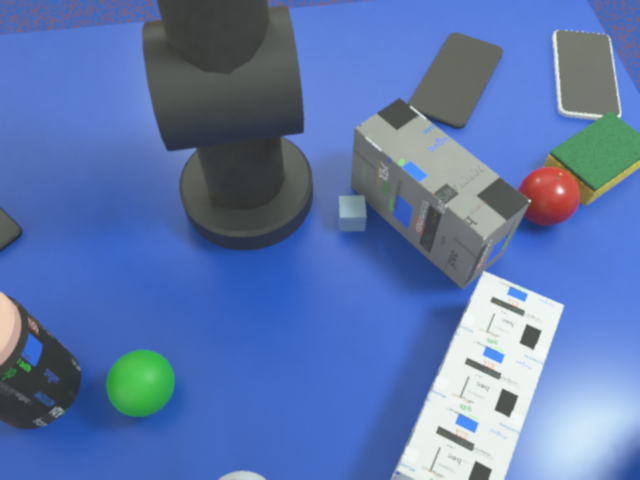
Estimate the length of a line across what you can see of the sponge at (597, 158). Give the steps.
Physical size ≈ 6.9 cm
Endpoints: (578, 132), (615, 184)
Size in the image = √((615 − 578)² + (184 − 132)²) = 64 px
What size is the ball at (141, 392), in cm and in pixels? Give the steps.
Physical size ≈ 5.5 cm
Endpoints: (141, 350), (141, 416)
Size in the image = 416 − 350 = 66 px
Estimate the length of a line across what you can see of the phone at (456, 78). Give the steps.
Physical size ≈ 7.4 cm
Endpoints: (430, 65), (482, 92)
Size in the image = √((482 − 430)² + (92 − 65)²) = 59 px
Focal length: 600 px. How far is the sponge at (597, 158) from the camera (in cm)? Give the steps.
Depth = focal length × physical size / size in the image = 600 × 6.9 / 64 = 64.7 cm
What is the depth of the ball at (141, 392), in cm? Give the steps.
Depth = focal length × physical size / size in the image = 600 × 5.5 / 66 = 50.0 cm
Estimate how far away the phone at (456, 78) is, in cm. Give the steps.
Depth = focal length × physical size / size in the image = 600 × 7.4 / 59 = 75.3 cm
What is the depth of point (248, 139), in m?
0.503
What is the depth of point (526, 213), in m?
0.613
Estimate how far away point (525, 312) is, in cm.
50.8
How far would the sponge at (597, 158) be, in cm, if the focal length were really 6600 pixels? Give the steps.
Depth = focal length × physical size / size in the image = 6600 × 6.9 / 64 = 711.6 cm
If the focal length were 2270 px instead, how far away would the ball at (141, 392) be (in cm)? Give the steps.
Depth = focal length × physical size / size in the image = 2270 × 5.5 / 66 = 189.2 cm
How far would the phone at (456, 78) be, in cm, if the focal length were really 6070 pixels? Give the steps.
Depth = focal length × physical size / size in the image = 6070 × 7.4 / 59 = 761.3 cm
